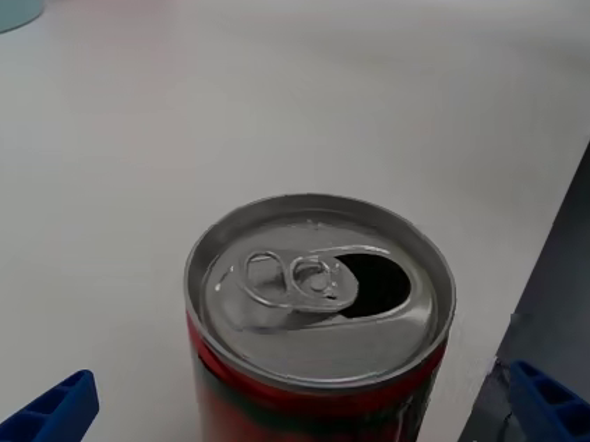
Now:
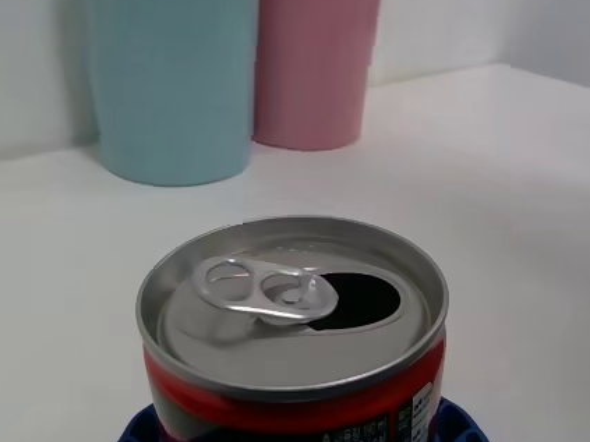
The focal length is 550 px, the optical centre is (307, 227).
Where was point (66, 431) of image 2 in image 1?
out of view
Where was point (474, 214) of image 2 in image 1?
[293, 29]
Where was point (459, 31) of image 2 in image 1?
out of view
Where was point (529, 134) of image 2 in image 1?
out of view
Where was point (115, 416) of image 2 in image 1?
out of view
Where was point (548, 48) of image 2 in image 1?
out of view
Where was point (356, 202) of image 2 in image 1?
[168, 34]
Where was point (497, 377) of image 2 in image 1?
[315, 152]
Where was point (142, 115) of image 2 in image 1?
out of view
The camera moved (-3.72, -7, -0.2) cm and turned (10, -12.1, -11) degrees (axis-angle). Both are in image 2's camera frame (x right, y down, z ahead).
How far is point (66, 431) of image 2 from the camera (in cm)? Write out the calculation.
Match in image 1: out of view, so can't triangulate
Depth by eye ≈ 27.4 cm
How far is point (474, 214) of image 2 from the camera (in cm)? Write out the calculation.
Match in image 1: (293, 29)
Lens distortion: small
With the camera's turn undone = (293, 29) rotated by (-10, 12.1, 11) degrees = (436, 140)
Disparity in y = 140 - 214 = -74 px
Pixels from centre = 140 - 227 = -87 px
Depth = (focal length · move down - pixels from centre · move ahead) / disparity = (550 · (-7) - (-87) · (-0.2)) / (-74) = (-3850 - 17.4) / (-74) = -3867.4 / (-74) = 52.3 cm
